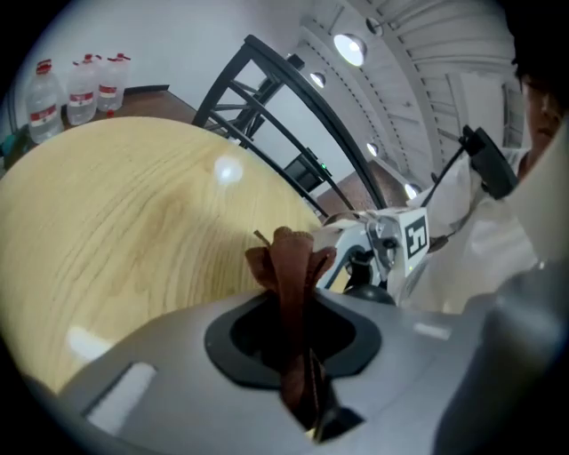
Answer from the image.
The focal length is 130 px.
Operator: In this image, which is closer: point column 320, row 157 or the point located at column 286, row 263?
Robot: the point located at column 286, row 263
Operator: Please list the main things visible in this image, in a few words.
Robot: Table, bottles, brown item, black metal frame, ceiling lights, gripper, part of a person's face.
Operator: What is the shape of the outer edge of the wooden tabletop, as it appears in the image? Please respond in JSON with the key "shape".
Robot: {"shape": "curved"}
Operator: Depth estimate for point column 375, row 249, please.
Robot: 14.7cm
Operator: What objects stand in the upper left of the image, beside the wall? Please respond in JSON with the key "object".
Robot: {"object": "clear plastic bottles with red caps"}
